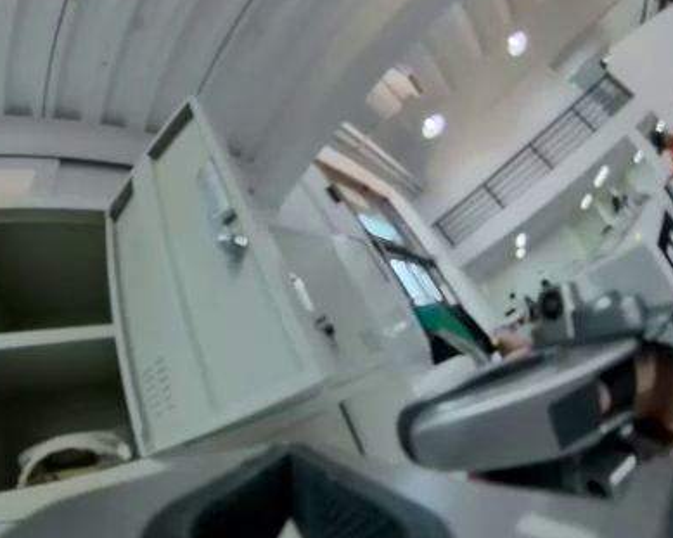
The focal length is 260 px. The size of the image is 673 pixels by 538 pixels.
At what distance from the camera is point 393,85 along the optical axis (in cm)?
425.2

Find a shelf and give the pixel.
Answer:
(33,358)

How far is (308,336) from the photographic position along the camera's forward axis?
17.1 cm

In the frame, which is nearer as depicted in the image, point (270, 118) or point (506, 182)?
point (270, 118)

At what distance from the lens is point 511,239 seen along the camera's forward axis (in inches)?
212.48

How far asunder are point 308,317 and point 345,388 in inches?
14.37

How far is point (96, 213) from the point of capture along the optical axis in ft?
1.107

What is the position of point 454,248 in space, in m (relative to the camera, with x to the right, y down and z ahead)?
(2.648, -0.511, 5.883)

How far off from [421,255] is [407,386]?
4.552m

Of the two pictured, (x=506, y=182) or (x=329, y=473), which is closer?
(x=329, y=473)

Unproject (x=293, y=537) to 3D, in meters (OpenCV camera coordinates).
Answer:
(-0.041, 0.358, 0.236)

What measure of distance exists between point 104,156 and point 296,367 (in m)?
1.400

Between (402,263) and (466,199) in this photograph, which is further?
(466,199)

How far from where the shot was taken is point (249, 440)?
11.52 inches

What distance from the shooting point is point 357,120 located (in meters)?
4.558

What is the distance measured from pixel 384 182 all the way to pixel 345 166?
1.386 m

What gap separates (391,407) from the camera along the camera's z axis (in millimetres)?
546

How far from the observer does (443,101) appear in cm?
485.7
